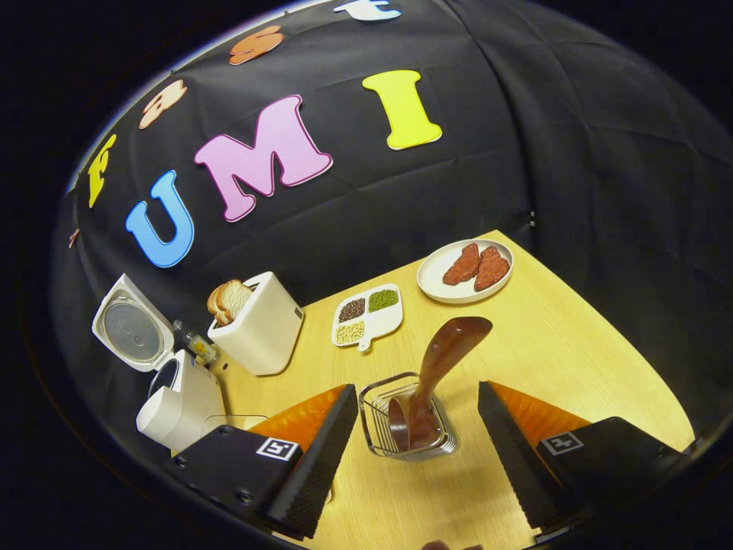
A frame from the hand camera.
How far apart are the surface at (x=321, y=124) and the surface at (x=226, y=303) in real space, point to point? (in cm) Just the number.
53.3

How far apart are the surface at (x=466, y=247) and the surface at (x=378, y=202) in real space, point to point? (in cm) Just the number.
28.2

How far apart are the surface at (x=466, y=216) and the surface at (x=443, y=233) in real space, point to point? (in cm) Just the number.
9.7

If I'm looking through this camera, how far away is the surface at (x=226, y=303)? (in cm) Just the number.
43.5

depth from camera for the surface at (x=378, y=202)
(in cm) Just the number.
64.8

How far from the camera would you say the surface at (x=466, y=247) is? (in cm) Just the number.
51.1

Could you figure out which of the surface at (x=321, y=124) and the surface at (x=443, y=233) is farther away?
surface at (x=443, y=233)

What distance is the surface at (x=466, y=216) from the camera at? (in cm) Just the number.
68.9

